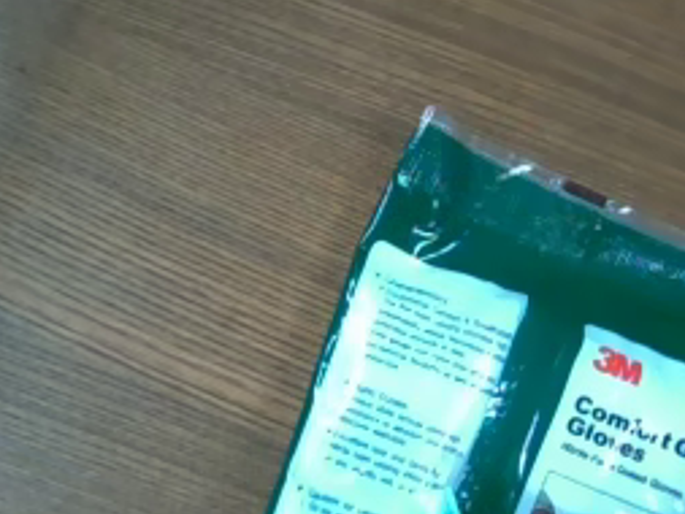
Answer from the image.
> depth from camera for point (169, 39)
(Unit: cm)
~28.8 centimeters
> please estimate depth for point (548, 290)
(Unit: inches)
~11.0 inches
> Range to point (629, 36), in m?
~0.312 meters
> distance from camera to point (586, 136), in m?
~0.304 meters
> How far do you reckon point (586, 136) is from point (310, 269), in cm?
~10.6 centimeters
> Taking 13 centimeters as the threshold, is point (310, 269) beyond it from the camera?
yes
